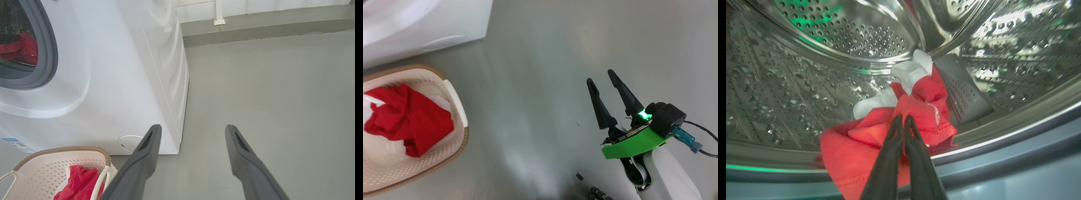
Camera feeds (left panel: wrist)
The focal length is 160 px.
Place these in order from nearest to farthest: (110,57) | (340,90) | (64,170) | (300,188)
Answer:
(110,57), (300,188), (64,170), (340,90)

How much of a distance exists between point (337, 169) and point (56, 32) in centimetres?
69.6

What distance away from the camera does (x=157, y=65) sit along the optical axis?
1.138ft

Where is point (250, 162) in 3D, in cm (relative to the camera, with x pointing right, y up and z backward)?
(3.6, -3.1, -7.5)

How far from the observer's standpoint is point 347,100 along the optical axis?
52.4 cm

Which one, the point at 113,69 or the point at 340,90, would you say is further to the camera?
the point at 340,90

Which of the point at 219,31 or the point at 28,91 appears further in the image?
the point at 219,31

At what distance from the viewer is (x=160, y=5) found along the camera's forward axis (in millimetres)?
411

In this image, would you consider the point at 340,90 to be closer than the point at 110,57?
No

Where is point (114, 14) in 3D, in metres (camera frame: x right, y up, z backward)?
(-0.087, 0.118, -0.241)

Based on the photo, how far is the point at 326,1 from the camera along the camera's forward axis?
103.4 centimetres

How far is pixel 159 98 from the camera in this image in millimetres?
355

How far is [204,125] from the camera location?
0.582 meters

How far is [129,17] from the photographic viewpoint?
9.87 inches

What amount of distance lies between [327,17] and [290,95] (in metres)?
0.681

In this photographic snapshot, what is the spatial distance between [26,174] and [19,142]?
170 mm

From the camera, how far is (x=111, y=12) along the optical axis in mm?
240

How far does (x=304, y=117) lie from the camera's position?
0.512 m

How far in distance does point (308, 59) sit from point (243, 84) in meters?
0.360

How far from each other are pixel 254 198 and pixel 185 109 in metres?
0.606

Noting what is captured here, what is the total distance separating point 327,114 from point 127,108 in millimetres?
631

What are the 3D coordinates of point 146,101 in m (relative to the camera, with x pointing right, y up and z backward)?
(-0.066, -0.003, -0.345)

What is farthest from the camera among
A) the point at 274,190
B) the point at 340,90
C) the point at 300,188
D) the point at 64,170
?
the point at 340,90
